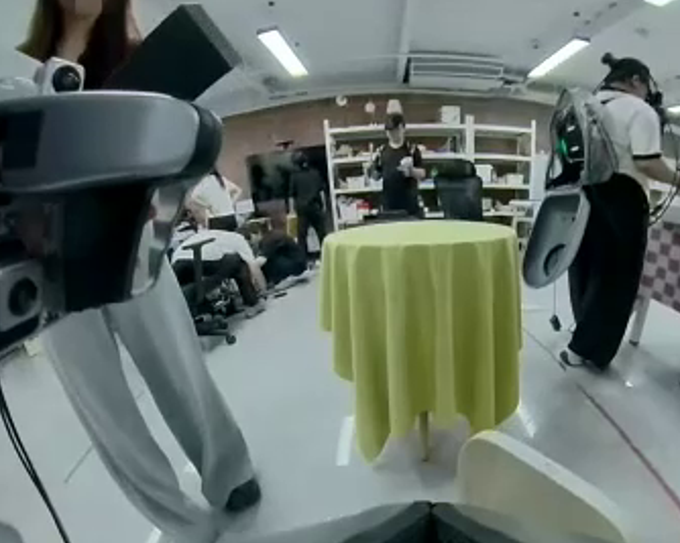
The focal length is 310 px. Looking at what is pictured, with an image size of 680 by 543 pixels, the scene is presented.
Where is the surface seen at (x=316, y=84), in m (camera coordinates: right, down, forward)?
(-0.465, -2.822, 4.665)

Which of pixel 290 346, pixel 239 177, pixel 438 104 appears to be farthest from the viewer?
pixel 239 177

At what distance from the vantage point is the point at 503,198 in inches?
174.47

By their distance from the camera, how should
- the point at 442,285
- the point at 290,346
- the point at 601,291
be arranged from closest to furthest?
the point at 442,285, the point at 601,291, the point at 290,346

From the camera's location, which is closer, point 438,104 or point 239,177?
point 438,104

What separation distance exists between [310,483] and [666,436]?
1394mm

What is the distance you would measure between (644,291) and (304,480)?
78.42 inches

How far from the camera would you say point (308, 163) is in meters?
4.88

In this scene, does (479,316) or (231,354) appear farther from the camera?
(231,354)

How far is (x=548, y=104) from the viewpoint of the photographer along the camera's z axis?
4141 millimetres

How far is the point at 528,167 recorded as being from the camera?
420.2 cm

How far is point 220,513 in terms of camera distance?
0.83 metres

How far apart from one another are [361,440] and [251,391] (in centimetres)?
88.2

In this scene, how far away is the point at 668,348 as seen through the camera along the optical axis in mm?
1123

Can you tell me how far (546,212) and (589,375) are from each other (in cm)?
84.2

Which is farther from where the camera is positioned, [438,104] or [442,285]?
[438,104]

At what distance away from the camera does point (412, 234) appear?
2.919 feet

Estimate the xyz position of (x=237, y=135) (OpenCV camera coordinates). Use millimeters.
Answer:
(-1666, -2166, 5048)

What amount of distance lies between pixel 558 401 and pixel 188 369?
137.3 centimetres

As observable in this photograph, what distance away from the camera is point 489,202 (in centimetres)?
447.4

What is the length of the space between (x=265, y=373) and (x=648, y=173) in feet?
7.03

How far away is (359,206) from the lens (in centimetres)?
487.6

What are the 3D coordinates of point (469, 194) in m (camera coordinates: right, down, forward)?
(1.196, -0.796, 2.841)
